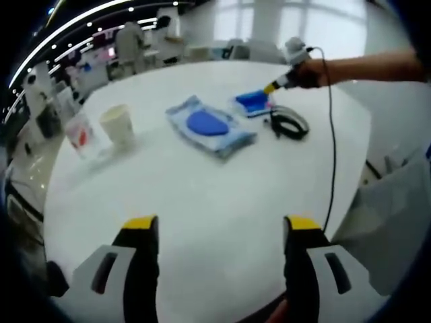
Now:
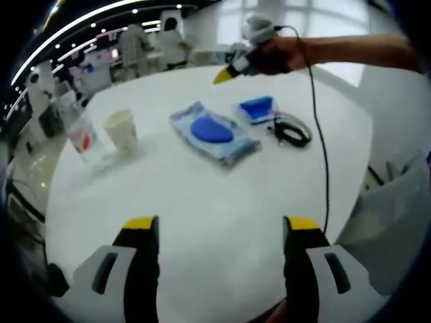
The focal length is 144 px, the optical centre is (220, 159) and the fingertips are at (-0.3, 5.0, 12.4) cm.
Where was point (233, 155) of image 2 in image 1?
[229, 148]
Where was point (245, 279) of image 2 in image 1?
[243, 276]
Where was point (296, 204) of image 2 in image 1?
[295, 199]
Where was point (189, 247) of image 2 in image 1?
[187, 243]
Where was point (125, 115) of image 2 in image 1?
[122, 110]
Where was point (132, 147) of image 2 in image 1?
[128, 142]
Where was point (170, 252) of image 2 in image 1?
[168, 248]
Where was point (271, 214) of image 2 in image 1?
[269, 208]
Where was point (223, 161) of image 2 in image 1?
[219, 154]
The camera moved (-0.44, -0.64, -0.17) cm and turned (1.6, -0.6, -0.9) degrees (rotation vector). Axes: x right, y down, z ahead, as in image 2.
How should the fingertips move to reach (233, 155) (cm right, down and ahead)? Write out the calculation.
Match in image 1: (229, 148)
Lens distortion: small
Without the rotation = (229, 148) rotated by (-1.6, 0.6, 0.9) degrees = (231, 152)
Parallax in y = 152 - 155 = -3 px, too small to triangulate
Estimated depth ≈ 25.5 cm
Right of the camera = (x - centre x) · depth / focal length = (233 - 220) · 25.5 / 144 = 2.3 cm
Down from the camera = (y - centre y) · depth / focal length = (155 - 159) · 25.5 / 144 = -0.7 cm
From the fingertips = (right, down, depth) - fingertips = (2.3, -0.7, 25.5) - (-0.3, 5.0, 12.4) = (2.6, -5.7, 13.1) cm
Between the fingers? no
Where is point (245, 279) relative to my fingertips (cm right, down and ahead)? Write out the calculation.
Match in image 1: (243, 276)
Lens distortion: too large to triangulate
Estimated depth ≈ 12.9 cm
Right of the camera ≈ 3.2 cm
Down from the camera ≈ 15.0 cm
From the fingertips = (right, down, depth) - fingertips = (3.2, 15.0, 12.9) - (-0.3, 5.0, 12.4) = (3.5, 10.0, 0.5) cm
Between the fingers? no
